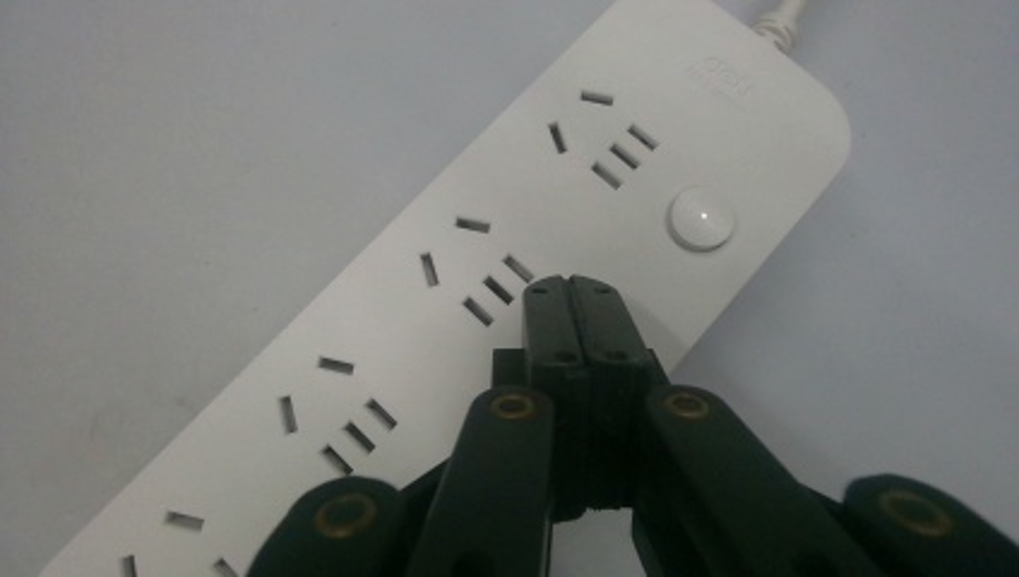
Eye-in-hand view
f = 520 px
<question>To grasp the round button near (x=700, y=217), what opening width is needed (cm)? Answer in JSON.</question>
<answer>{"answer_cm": 1.3}</answer>
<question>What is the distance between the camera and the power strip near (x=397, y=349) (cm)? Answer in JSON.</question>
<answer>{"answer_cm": 11.1}</answer>
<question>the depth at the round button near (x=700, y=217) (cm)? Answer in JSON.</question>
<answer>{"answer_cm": 11.5}</answer>
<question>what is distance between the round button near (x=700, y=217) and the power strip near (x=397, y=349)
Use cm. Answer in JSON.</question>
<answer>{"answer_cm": 7.2}</answer>
